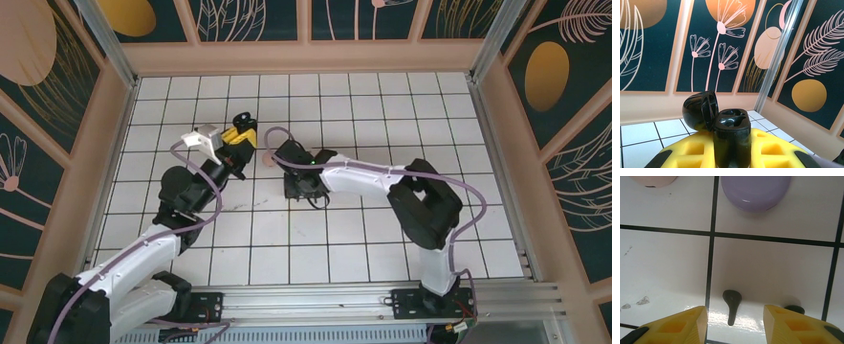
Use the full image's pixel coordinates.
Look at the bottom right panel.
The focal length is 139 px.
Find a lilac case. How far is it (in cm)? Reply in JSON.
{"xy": [754, 191], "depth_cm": 9.2}
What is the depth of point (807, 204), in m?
0.11
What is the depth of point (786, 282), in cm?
11.4
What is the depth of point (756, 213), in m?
0.11
